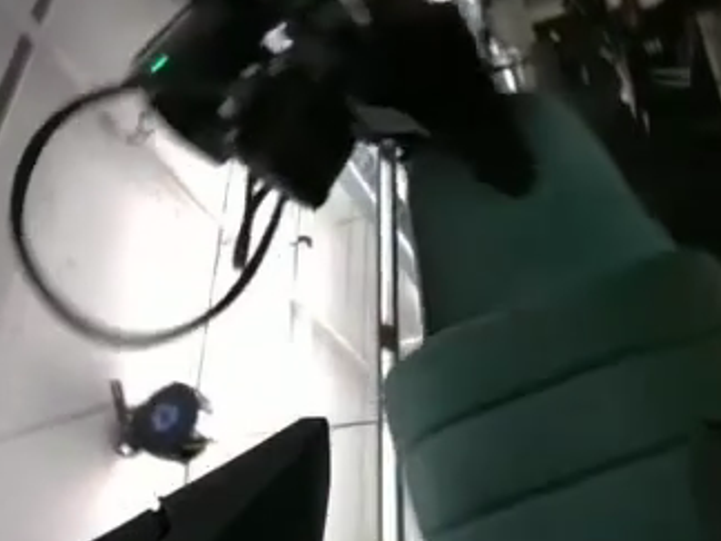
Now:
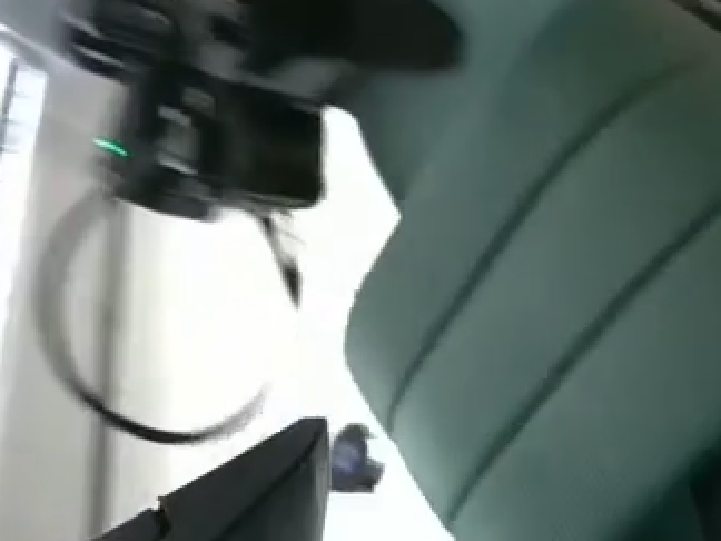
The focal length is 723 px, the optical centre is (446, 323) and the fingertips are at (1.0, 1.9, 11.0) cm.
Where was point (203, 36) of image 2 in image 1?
[319, 31]
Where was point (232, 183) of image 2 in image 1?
[266, 154]
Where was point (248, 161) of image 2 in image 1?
[284, 141]
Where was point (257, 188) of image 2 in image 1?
[281, 168]
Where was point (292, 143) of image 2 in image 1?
[321, 145]
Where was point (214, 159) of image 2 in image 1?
[261, 124]
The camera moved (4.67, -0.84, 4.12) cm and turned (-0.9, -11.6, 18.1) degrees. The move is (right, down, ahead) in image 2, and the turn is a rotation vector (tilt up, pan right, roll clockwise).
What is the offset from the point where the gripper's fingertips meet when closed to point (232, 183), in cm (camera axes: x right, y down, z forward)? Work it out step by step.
In image 1: (266, 154)
Lens distortion: small
Corrected for the turn = (266, 154) rotated by (0.9, 11.6, -18.1) degrees = (370, 188)
Parallax in x = 370 - 232 = 138 px
Pixels from centre = 370 - 446 = -76 px
Depth = (focal length * move right - pixels from centre * move ahead) / parallax = (723 * 4.67 - (-76) * 4.12) / 138 = (3376.41 - (-313.12)) / 138 = 3689.53 / 138 = 26.7 cm
Right of the camera = (x - centre x) * depth / focal length = (232 - 446) * 26.7 / 723 = -7.9 cm
Down from the camera = (y - centre y) * depth / focal length = (183 - 323) * 26.7 / 723 = -5.2 cm
From the fingertips = (right, down, depth) - fingertips = (-7.9, -5.2, 26.7) - (1.0, 1.9, 11.0) = (-8.9, -7.1, 15.7) cm
Between the fingers? no
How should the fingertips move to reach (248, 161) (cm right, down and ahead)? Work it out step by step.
In image 1: (284, 141)
Lens distortion: small
Corrected for the turn = (284, 141) rotated by (0.9, 11.6, -18.1) degrees = (382, 170)
Parallax in x = 382 - 248 = 134 px
Pixels from centre = 382 - 446 = -64 px
Depth = (focal length * move right - pixels from centre * move ahead) / parallax = (723 * 4.67 - (-64) * 4.12) / 134 = (3376.41 - (-263.68)) / 134 = 3640.09 / 134 = 27.2 cm
Right of the camera = (x - centre x) * depth / focal length = (248 - 446) * 27.2 / 723 = -7.4 cm
Down from the camera = (y - centre y) * depth / focal length = (161 - 323) * 27.2 / 723 = -6.1 cm
From the fingertips = (right, down, depth) - fingertips = (-7.4, -6.1, 27.2) - (1.0, 1.9, 11.0) = (-8.4, -8.0, 16.2) cm
Between the fingers? no
